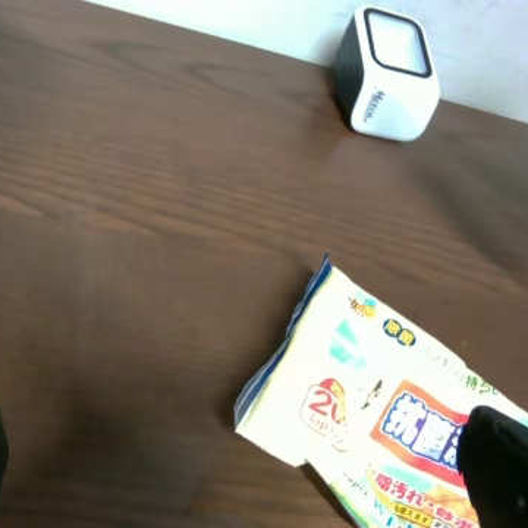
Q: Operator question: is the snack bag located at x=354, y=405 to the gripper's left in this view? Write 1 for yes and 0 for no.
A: 0
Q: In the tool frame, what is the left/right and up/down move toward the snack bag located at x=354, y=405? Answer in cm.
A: 6.1 centimetres right and 8.9 centimetres down
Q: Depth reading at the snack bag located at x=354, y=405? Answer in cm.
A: about 22.8 centimetres
